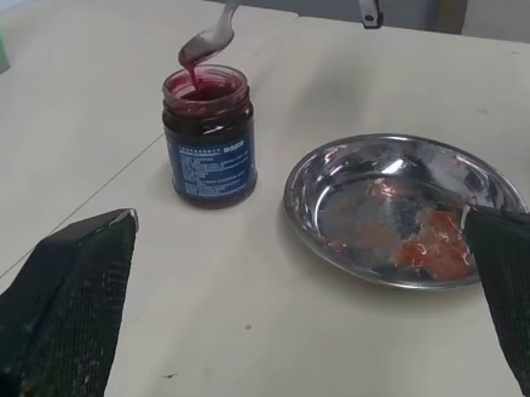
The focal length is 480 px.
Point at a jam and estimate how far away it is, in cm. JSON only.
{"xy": [207, 110], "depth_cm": 27.0}
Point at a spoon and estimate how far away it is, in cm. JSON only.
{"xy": [209, 41], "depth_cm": 29.6}
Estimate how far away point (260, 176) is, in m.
0.340
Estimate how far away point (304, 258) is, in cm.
27.7
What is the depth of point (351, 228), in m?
0.294
